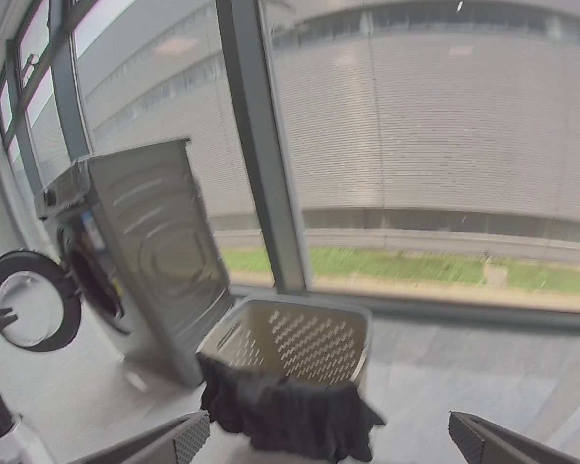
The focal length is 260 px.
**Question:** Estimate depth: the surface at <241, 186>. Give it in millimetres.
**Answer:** 1158 millimetres

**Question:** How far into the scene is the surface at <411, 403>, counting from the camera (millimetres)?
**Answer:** 603 millimetres

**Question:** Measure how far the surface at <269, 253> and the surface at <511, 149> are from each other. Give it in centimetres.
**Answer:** 97 centimetres

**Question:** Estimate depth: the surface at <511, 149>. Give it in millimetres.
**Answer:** 654 millimetres

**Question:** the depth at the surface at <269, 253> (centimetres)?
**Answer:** 106 centimetres

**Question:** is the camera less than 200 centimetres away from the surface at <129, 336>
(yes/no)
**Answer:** yes

